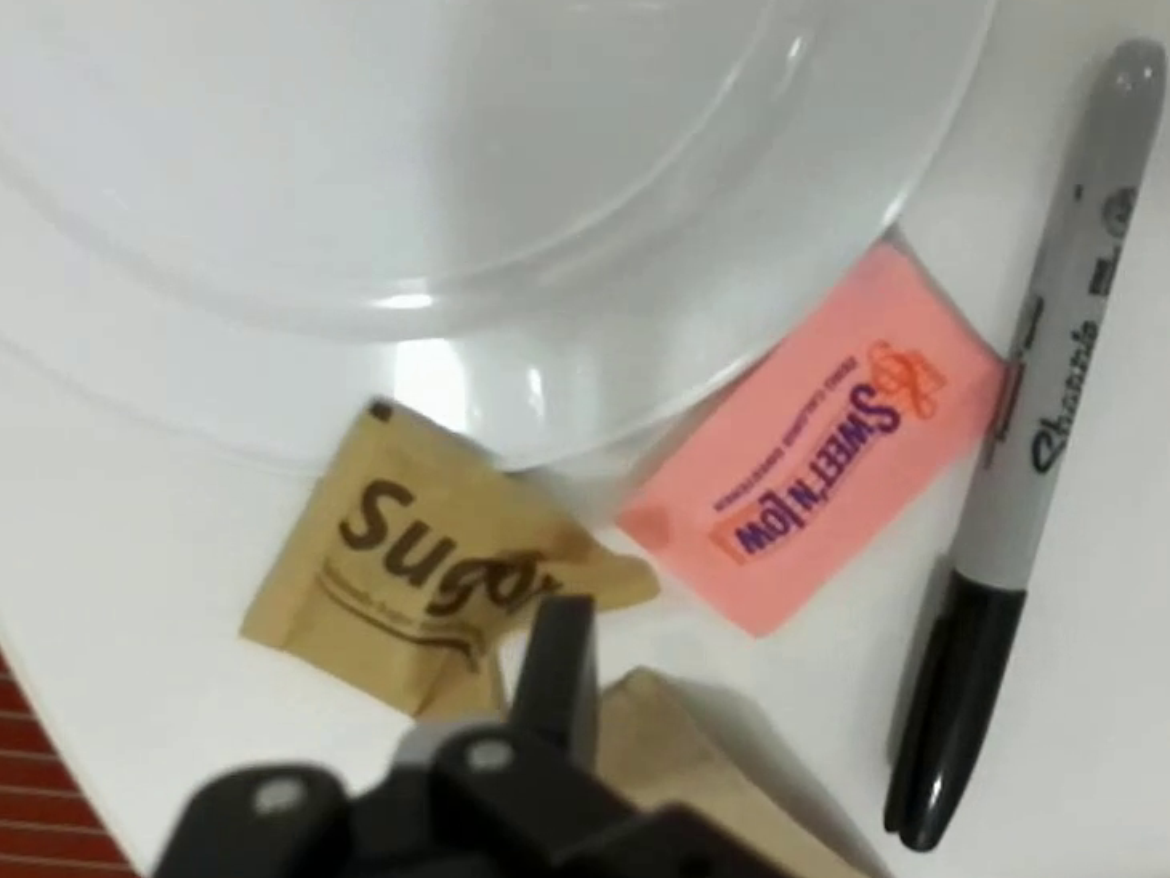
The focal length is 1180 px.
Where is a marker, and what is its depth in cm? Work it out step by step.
Position in the image: (996, 539)
Endpoints: (911, 848), (1138, 38)
Apparent size = sqrt((1138 - 911)^2 + (848 - 38)^2) = 841 px
True size: about 13.4 cm
Depth = focal length * true size / apparent size = 1180 * 13.4 / 841 = 18.8 cm
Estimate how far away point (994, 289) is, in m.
0.183
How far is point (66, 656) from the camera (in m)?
0.186
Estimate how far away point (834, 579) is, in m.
0.196
